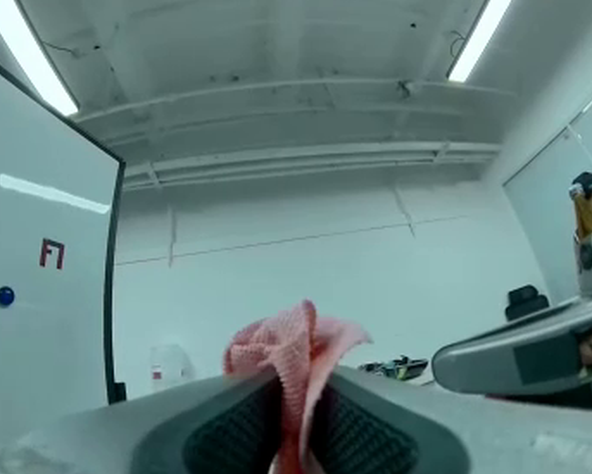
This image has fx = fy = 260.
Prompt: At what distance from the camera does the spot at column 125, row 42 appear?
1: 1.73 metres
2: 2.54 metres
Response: 1

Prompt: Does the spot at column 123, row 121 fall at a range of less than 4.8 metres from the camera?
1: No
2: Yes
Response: 2

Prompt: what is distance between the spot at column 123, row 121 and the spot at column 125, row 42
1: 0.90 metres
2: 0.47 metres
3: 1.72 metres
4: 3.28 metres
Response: 1

